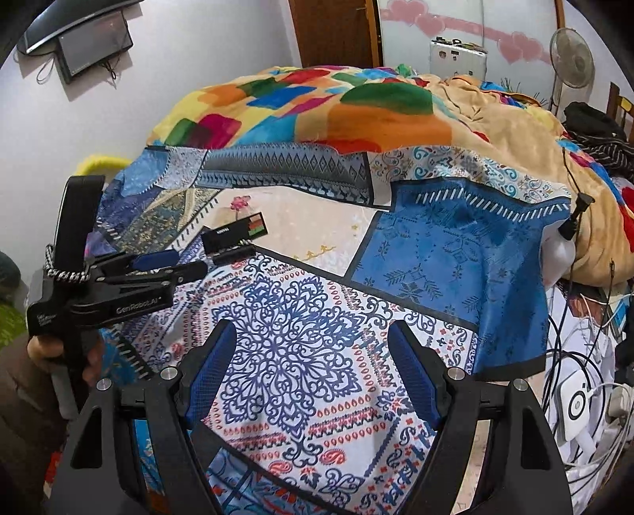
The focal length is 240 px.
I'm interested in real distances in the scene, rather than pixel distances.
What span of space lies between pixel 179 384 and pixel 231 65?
6.789 feet

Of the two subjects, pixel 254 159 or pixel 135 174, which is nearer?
pixel 254 159

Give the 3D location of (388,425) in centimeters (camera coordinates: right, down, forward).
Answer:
(5.5, 11.3, 13.6)

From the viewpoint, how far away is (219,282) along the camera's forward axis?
9.20 inches

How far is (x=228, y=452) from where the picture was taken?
0.14m

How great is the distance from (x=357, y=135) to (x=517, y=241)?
25.9cm

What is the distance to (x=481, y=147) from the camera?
245 mm

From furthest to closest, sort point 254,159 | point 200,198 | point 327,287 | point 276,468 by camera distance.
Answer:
point 254,159
point 200,198
point 327,287
point 276,468

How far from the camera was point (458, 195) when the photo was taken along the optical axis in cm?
24.7

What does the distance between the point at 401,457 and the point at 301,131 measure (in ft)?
1.34

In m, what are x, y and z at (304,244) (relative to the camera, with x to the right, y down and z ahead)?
(-0.005, -0.017, 0.243)

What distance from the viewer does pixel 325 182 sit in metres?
0.35

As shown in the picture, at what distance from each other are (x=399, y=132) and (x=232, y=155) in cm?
31.0

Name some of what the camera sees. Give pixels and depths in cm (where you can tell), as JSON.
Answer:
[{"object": "fan", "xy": [570, 60]}, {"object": "black box", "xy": [234, 236], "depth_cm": 25.6}]

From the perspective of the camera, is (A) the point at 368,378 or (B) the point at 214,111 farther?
(B) the point at 214,111

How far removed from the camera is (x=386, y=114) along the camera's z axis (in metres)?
0.30

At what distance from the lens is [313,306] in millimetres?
202

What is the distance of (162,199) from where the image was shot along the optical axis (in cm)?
37.5
